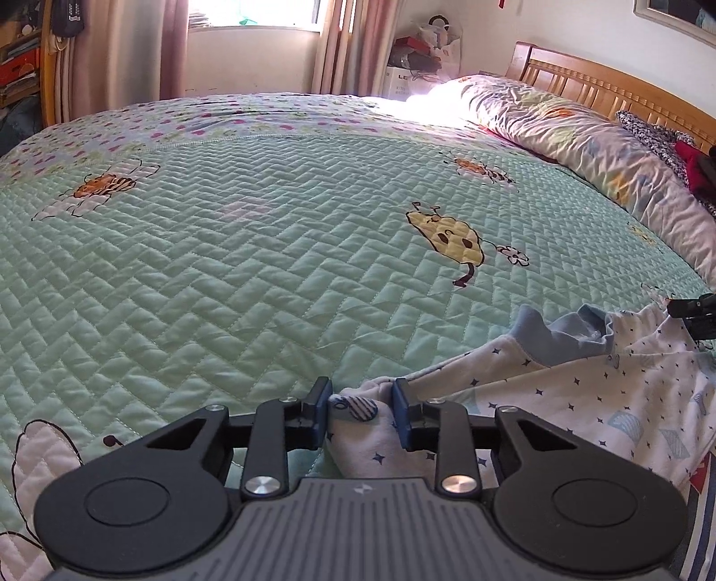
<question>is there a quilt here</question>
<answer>Yes</answer>
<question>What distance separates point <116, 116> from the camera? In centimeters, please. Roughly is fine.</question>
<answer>68 cm</answer>
